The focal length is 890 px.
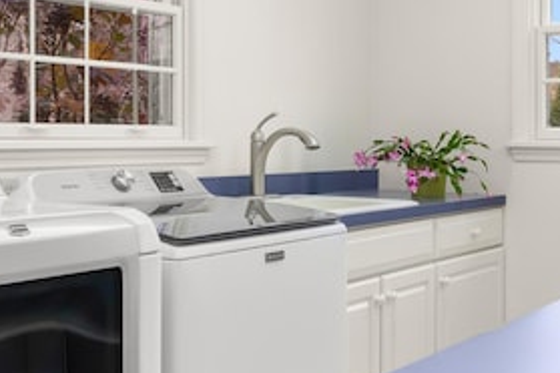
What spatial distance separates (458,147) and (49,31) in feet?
6.16

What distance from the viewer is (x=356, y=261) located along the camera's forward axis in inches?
121

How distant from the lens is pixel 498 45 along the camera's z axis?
409 cm

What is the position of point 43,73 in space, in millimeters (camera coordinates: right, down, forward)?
(-803, -384, 2973)

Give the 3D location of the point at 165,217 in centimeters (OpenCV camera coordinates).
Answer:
(-31, 8, 243)

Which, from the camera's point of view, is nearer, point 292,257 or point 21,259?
point 21,259

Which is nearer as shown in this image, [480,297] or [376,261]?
[376,261]

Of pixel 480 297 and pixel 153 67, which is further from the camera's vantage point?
pixel 480 297

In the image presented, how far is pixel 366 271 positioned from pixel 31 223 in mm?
1618

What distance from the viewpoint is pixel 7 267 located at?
1.64 metres

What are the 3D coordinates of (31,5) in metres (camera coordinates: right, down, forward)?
(-0.82, -0.60, 2.89)

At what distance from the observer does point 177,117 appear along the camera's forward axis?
340cm

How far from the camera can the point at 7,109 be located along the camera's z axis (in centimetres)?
286

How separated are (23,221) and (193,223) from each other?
64 centimetres

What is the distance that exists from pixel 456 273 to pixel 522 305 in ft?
1.77

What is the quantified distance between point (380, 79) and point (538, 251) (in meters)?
1.15

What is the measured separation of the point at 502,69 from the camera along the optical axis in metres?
4.08

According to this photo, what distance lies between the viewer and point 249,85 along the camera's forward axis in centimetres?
371

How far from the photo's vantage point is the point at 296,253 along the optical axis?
2.54m

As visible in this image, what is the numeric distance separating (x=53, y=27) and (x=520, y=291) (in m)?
2.40

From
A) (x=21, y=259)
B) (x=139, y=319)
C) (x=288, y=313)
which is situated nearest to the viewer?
(x=21, y=259)

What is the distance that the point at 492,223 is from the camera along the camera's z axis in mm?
4028

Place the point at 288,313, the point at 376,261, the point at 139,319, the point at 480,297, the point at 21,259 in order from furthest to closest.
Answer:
the point at 480,297
the point at 376,261
the point at 288,313
the point at 139,319
the point at 21,259
